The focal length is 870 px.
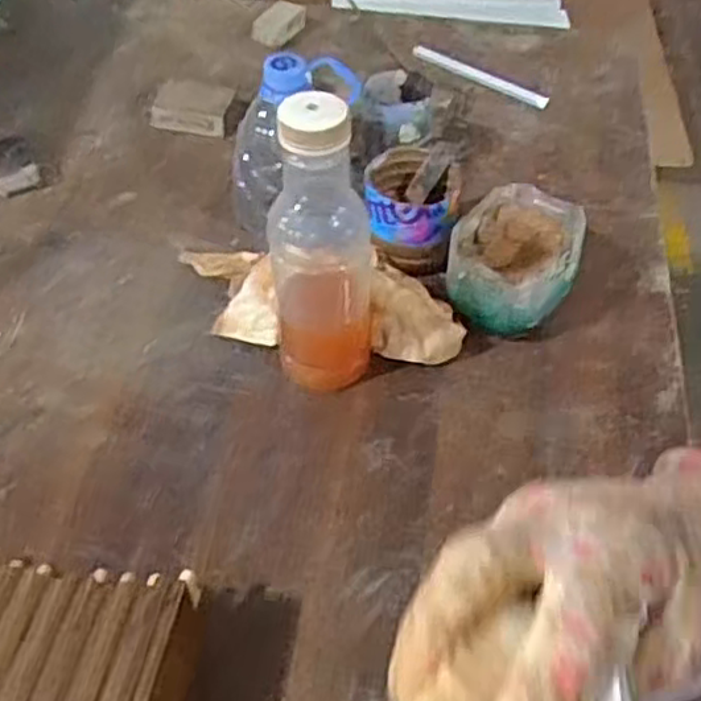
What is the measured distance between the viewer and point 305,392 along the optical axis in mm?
593

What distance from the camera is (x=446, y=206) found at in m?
0.62

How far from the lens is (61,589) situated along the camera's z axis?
438mm

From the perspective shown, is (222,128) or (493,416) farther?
(222,128)

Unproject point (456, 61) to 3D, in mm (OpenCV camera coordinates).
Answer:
(107, -292, 861)

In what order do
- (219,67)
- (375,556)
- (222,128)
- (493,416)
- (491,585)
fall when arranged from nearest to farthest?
(491,585), (375,556), (493,416), (222,128), (219,67)

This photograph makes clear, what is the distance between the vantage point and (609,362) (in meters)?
0.61

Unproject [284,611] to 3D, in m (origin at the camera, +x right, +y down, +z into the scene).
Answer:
(-0.037, 0.146, 0.493)

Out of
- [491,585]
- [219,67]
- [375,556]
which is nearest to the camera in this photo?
[491,585]

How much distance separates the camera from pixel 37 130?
813 mm

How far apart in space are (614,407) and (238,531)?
263 mm

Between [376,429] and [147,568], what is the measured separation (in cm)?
16.7

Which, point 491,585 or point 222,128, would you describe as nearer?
point 491,585

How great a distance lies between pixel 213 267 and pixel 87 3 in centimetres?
44.4

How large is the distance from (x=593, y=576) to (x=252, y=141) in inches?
20.09

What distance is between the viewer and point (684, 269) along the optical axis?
5.474 feet

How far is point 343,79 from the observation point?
698mm

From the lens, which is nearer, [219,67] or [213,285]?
[213,285]

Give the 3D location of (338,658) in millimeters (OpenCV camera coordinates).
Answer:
(-6, 166, 476)

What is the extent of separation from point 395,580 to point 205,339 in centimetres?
23.1

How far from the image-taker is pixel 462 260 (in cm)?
59.1

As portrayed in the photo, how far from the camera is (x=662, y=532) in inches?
11.14

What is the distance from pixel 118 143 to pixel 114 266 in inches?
6.64
